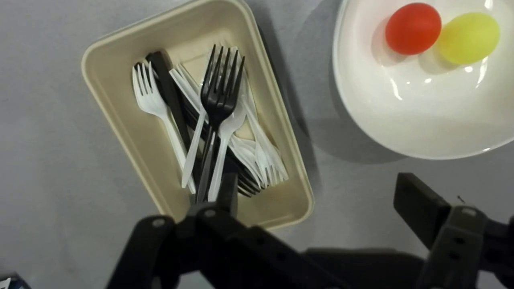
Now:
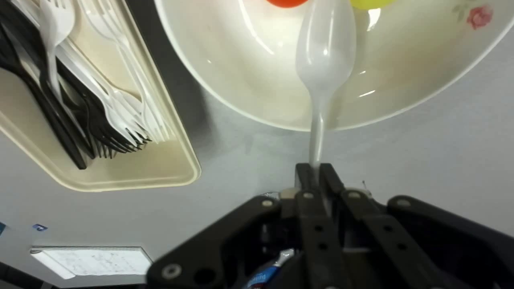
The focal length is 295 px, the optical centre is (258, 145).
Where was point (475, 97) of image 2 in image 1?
out of view
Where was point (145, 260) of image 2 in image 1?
out of view
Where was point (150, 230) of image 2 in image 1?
out of view
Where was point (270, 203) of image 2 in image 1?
on the gripper
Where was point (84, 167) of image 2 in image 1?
hidden
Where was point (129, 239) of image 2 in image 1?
out of view
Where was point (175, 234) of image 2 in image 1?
out of view
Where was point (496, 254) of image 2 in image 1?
on the gripper
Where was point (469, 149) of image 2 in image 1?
out of view
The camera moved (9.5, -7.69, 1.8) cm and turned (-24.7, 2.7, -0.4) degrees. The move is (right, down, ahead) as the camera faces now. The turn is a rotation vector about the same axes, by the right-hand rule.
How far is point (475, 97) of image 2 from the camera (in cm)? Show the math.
Same point in image 1: out of view, so can't triangulate
Depth ≈ 27.2 cm
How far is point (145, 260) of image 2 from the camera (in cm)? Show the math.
Same point in image 1: out of view, so can't triangulate
Depth ≈ 56.8 cm
